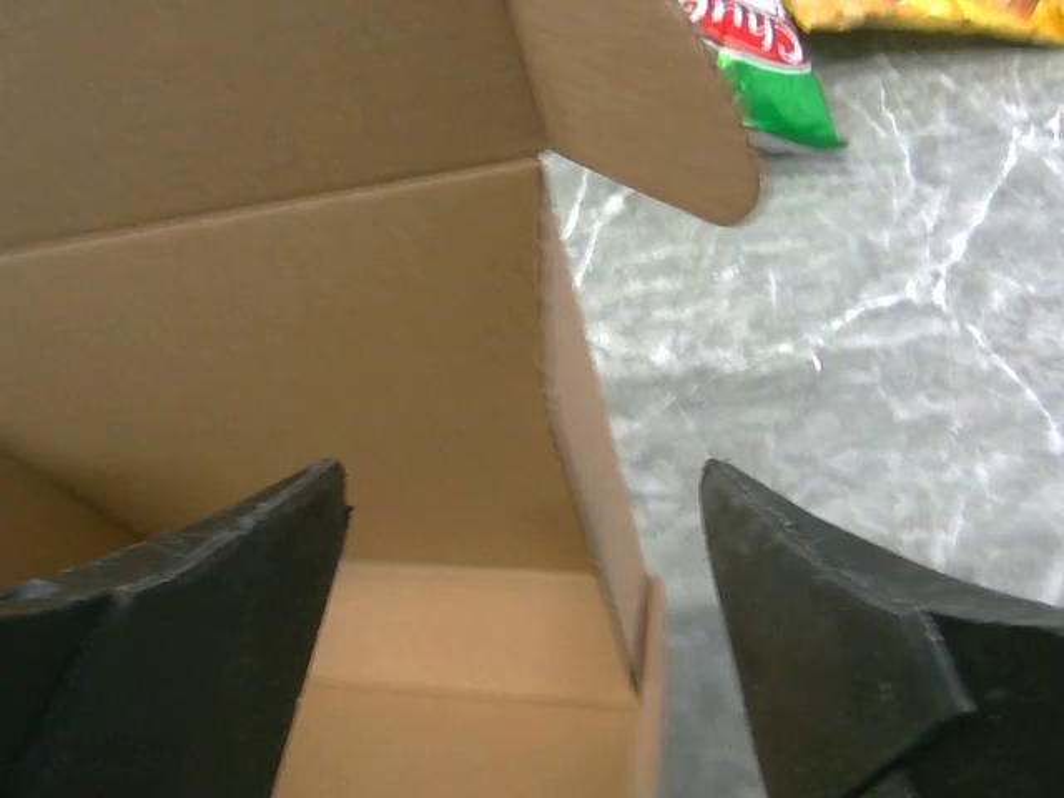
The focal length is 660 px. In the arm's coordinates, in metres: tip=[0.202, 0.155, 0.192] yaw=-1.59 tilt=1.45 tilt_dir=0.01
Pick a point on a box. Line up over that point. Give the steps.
Box: at (283, 256)
Spot straight below the gripper: (598, 635)
Error right in the picture ≈ -0.061 m
Error up in the picture ≈ 0.057 m
Picture right, in the arm's axes = (cos(yaw), sin(yaw)) = (cos(-1.59), sin(-1.59)) = (-0.019, -1.000)
Picture up, in the arm's axes = (-sin(yaw), cos(yaw)) = (1.000, -0.019)
Move = error right · picture right + error up · picture up = -0.061 · (-0.019, -1.000) + 0.057 · (1.000, -0.019) = (0.058, 0.060) m
Goal = tip + move = (0.202, 0.155) + (0.058, 0.060) = (0.260, 0.215) m
Length of the move = √(0.058² + 0.060²) = 0.083 m
Lined up already (within 0.02 m)? 0.083 ≥ 0.02, so no
